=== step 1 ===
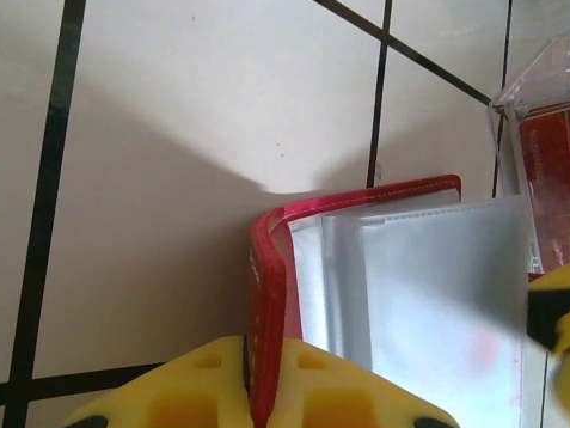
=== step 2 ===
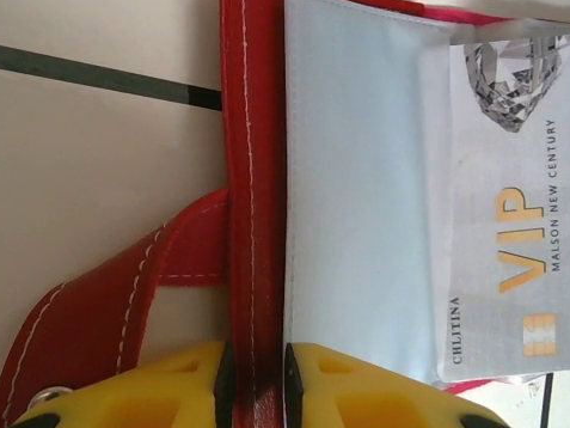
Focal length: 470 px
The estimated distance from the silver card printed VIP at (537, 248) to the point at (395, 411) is 71 mm.
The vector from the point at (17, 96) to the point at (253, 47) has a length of 45 mm.
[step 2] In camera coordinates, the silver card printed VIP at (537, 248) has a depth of 122 mm.
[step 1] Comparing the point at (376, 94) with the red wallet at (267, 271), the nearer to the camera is the red wallet at (267, 271).
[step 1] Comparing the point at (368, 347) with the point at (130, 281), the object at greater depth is the point at (368, 347).
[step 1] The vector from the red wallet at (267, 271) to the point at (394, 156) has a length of 99 mm.
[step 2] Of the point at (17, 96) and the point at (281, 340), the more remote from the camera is the point at (281, 340).
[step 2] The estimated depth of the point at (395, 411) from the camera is 71 mm.
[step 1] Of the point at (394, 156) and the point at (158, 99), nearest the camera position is the point at (158, 99).
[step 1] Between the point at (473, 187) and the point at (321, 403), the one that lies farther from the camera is the point at (473, 187).
